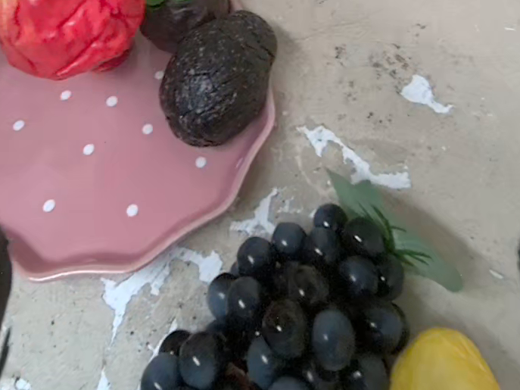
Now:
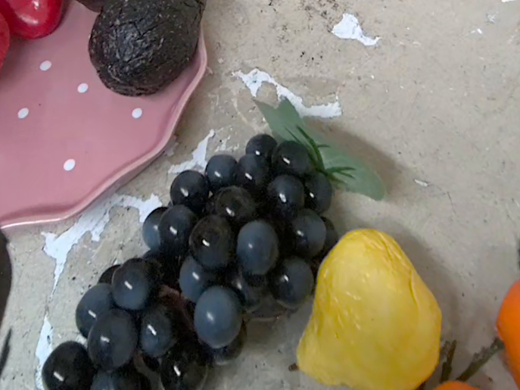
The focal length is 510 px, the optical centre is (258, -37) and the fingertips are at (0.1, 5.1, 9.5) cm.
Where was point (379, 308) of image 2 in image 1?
out of view
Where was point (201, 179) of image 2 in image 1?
[269, 248]
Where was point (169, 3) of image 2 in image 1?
[243, 56]
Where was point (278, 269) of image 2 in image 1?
[353, 365]
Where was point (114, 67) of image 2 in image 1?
[185, 117]
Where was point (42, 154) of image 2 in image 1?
[105, 196]
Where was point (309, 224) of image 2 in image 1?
[384, 317]
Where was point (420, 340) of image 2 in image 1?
out of view
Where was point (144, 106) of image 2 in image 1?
[209, 156]
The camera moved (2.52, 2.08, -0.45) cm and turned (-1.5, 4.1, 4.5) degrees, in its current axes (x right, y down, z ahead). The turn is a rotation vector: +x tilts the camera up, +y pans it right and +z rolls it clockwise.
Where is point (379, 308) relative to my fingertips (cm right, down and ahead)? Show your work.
Same point in image 1: out of view, so can't triangulate
Depth by eye ≈ 19.5 cm
Right of the camera ≈ 4.6 cm
Down from the camera ≈ 12.3 cm
From the fingertips = (right, down, depth) − fingertips = (4.6, 12.3, 19.5) − (0.1, 5.1, 9.5) = (4.5, 7.2, 10.0) cm
Would the fingertips close on that exact spot? no
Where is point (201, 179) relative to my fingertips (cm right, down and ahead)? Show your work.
Same point in image 1: (269, 248)
Lens distortion: small
Corrected for the turn = (269, 248) rotated by (1.5, -4.1, -4.5) degrees = (254, 230)
Shift in x = 254 − 201 = 53 px
Pixels from centre = 254 − 258 = -4 px
Depth = (focal length × move right − pixels from centre × move ahead) ÷ shift = (510 × 2.52 − (-4) × (-0.45)) ÷ 53 = (1285.2 − 1.8) ÷ 53 = 1283.4 ÷ 53 = 24.2 cm
Right of the camera ≈ -2.7 cm
Down from the camera ≈ 9.6 cm
From the fingertips = (right, down, depth) − fingertips = (-2.7, 9.6, 24.2) − (0.1, 5.1, 9.5) = (-2.8, 4.5, 14.7) cm
Would the fingertips close on that exact spot? no
